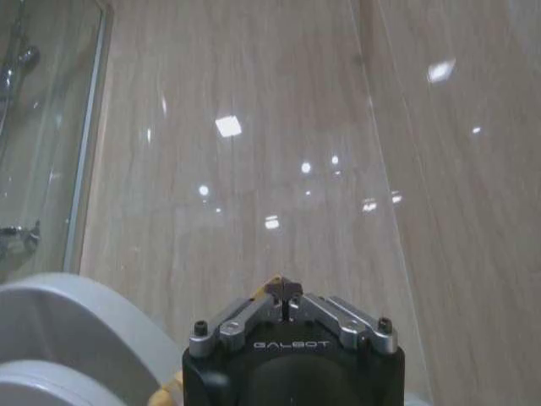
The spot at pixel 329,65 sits 969mm from the camera.
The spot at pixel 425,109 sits 511mm from the camera.
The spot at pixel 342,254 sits 778mm from the camera.
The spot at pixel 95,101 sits 1151mm from the camera.
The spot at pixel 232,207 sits 892mm from the camera.
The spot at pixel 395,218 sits 769mm from the camera.
